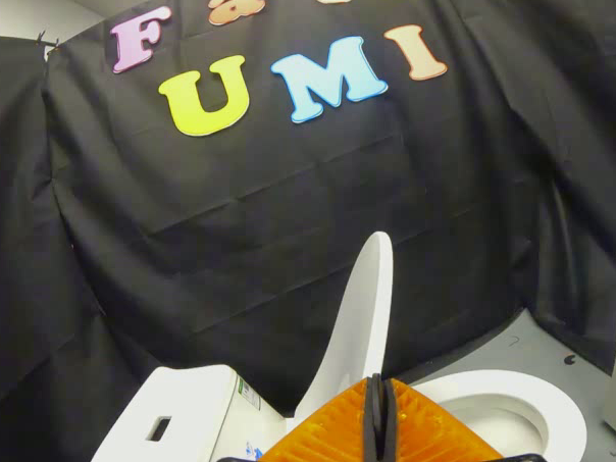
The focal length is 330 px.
- The black cloth wall at (x=132, y=248) vs the seat at (x=529, y=412): how much deeper into the scene is the first?
[A] 34.9 centimetres
[B] 17.1 centimetres
[C] 71.2 centimetres
- C
- Can you estimate how far the tank at (x=172, y=437) is from the seat at (x=529, y=412)?
[A] 110.6 centimetres
[B] 50.5 centimetres
[C] 23.0 centimetres
[D] 242.5 centimetres
- B
- Camera-to-tank at (x=172, y=437) range?
[A] 33.2 centimetres
[B] 17.9 centimetres
- A
- Figure out whether the point at (x=503, y=382) or the point at (x=350, y=150) is nearer the camera.
[A] the point at (x=350, y=150)
[B] the point at (x=503, y=382)
- B
- What's the range from the camera to the point at (x=280, y=19)?
[A] 228.3 centimetres
[B] 462.4 centimetres
[C] 112.7 centimetres
- C
- Check: the point at (x=267, y=46) nearer than 70 centimetres to camera?
[A] Yes
[B] No
- B
- What is the true 3D distance from the black cloth wall at (x=132, y=248) to the point at (x=267, y=46)?
[A] 97.9 centimetres
[B] 164.0 centimetres
- A
- How far away from the viewer does the point at (x=498, y=72) sit?
[A] 46.9 centimetres
[B] 103.2 centimetres
- B
